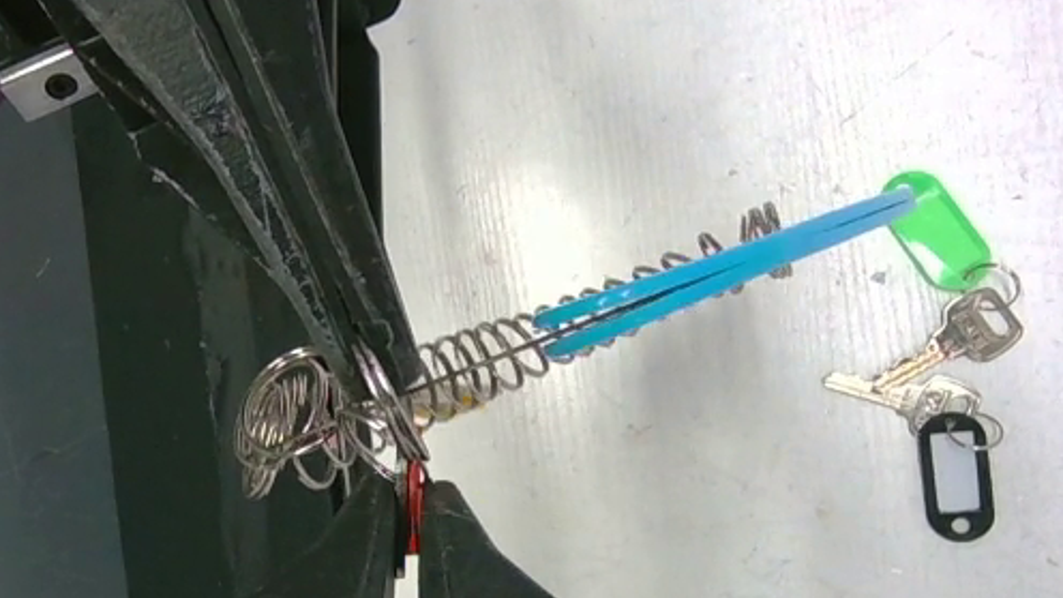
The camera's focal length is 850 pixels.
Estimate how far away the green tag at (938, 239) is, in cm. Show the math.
Actual span: about 4.9 cm
Endpoints: (893, 178), (974, 286)
Span in pixels = sqrt((974 - 893)^2 + (286 - 178)^2) = 135 px
Depth = focal length * actual span / span in pixels = 850 * 4.9 / 135 = 30.9 cm
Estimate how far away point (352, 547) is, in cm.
10.7
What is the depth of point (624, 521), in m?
0.362
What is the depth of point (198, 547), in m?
0.445
